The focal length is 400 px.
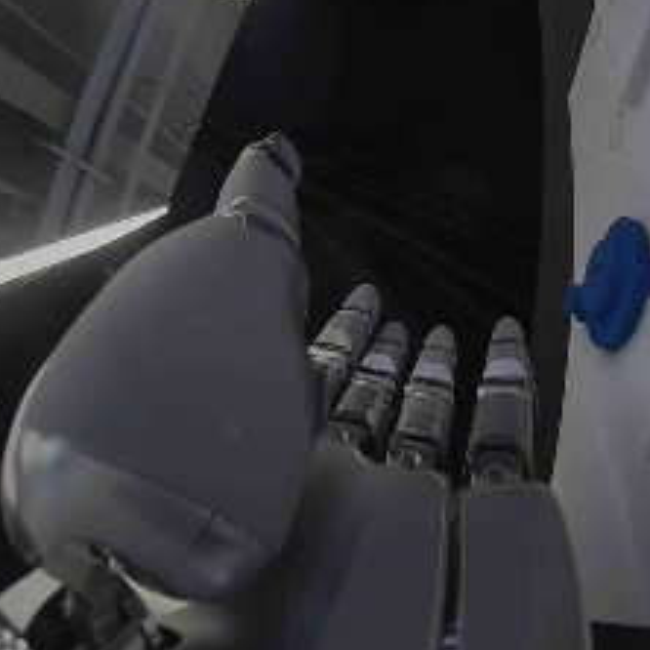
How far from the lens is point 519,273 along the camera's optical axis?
0.93m

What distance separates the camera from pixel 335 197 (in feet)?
3.83

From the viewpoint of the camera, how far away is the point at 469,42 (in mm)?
1150

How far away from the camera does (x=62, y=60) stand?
5.536 ft

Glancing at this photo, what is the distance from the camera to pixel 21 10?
1.37m

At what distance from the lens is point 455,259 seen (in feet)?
3.25

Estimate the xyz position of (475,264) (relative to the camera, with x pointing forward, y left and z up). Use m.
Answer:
(0.969, -0.379, 0.105)

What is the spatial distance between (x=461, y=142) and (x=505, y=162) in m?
0.14

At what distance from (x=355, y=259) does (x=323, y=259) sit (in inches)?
3.66

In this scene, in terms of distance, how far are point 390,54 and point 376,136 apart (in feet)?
0.92

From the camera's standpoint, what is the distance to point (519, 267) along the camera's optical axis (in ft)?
3.08

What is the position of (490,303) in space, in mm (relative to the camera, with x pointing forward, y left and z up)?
(924, -394, 27)

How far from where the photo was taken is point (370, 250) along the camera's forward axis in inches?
42.08

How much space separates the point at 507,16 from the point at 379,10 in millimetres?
479

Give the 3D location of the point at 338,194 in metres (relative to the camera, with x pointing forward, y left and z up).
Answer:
(1.171, -0.044, 0.311)

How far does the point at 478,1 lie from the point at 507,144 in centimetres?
40.0

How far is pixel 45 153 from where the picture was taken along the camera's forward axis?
5.999ft

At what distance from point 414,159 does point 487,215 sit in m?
0.26
